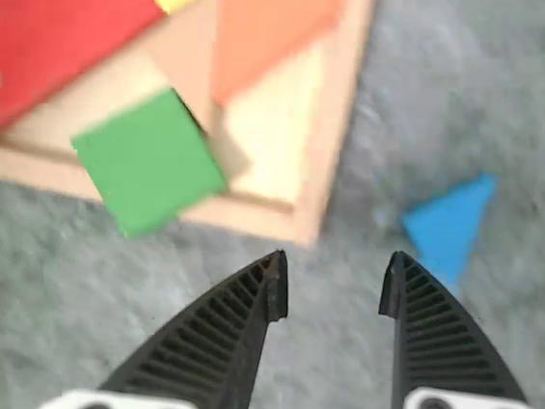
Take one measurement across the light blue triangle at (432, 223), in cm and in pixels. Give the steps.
Real span ≈ 2.7 cm
Edge pixels: (401, 214), (476, 237)
Span in pixels = √((476 − 401)² + (237 − 214)²) = 78 px
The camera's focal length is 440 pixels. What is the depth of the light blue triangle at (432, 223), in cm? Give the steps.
Depth = focal length × real span ÷ span in pixels = 440 × 2.7 ÷ 78 = 15.2 cm
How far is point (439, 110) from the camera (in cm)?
15.7
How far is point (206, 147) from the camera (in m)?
0.15
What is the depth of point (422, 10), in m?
0.15
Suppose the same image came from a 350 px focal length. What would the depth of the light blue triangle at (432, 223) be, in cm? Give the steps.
Depth = focal length × real span ÷ span in pixels = 350 × 2.7 ÷ 78 = 12.1 cm
